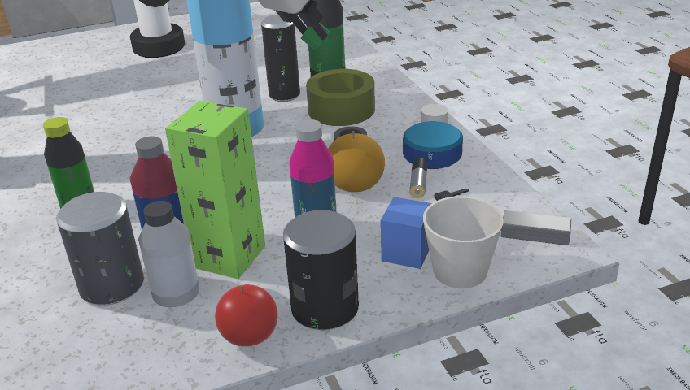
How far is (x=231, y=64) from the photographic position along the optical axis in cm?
109.3

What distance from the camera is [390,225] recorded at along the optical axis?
86.6cm

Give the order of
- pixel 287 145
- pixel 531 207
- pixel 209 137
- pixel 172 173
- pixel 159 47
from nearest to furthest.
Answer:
pixel 209 137
pixel 172 173
pixel 531 207
pixel 287 145
pixel 159 47

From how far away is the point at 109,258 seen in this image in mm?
821

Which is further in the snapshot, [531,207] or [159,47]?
[159,47]

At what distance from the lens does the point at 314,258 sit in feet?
2.46

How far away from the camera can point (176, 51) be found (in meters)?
1.45

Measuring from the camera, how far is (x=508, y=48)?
2.96m

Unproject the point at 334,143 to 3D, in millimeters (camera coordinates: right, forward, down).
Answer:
(-15, 1004, -68)

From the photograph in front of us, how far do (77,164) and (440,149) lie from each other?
479 millimetres

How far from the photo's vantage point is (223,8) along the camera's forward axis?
1047mm

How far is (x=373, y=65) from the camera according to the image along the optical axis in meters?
1.37

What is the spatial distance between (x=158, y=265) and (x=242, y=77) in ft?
1.28

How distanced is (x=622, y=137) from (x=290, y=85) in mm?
1455

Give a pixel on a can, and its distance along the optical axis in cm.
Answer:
(433, 144), 105.6 cm

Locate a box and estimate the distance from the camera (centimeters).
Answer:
[217, 186], 81.6 centimeters

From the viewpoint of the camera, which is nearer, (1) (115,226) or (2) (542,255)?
(1) (115,226)

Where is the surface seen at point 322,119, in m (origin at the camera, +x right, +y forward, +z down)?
(-0.035, 1.187, -0.119)

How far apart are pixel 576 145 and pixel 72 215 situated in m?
1.82
